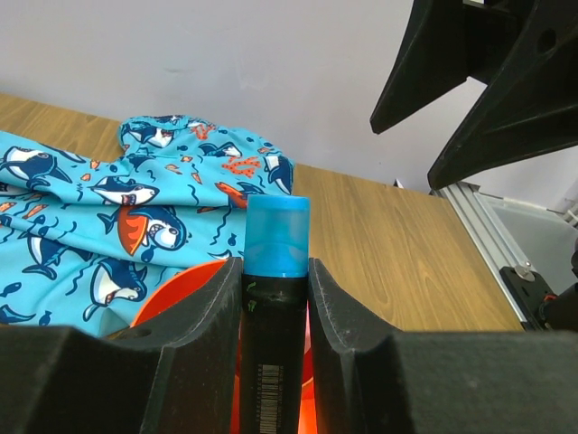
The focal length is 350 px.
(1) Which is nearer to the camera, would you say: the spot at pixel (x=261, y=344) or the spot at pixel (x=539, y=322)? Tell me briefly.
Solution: The nearer one is the spot at pixel (x=261, y=344).
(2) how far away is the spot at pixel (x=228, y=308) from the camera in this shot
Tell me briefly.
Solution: Close to 10.4 centimeters.
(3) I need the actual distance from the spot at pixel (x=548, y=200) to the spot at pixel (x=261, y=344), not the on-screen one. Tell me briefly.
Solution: Around 79.1 centimeters.
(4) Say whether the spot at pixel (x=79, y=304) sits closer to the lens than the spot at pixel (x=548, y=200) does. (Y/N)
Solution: Y.
